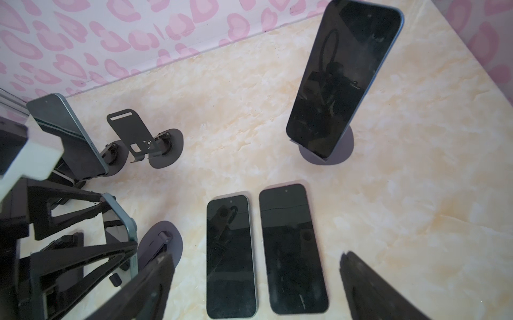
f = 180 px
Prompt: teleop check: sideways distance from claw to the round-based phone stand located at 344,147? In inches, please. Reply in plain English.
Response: Roughly 5.5in to the right.

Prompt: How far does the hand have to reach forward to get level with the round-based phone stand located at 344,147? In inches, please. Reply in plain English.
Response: I'd say 7.5in.

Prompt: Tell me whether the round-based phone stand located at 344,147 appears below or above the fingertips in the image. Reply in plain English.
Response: The round-based phone stand located at 344,147 appears above the fingertips in the image.

